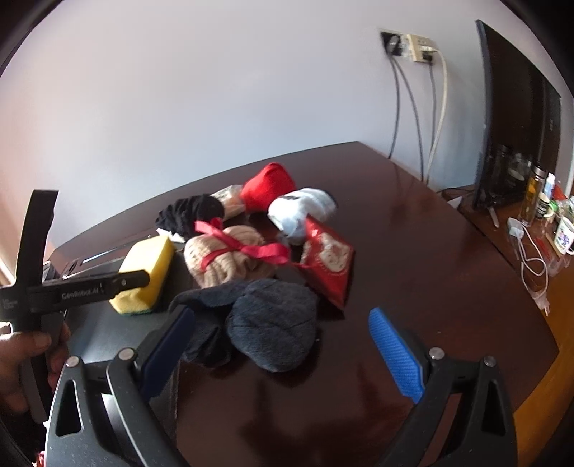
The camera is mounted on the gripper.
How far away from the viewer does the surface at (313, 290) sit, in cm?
Approx. 18.9 cm
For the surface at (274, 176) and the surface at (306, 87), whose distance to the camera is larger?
The surface at (306, 87)
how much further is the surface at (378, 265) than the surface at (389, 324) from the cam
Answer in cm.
Approx. 11.1 cm
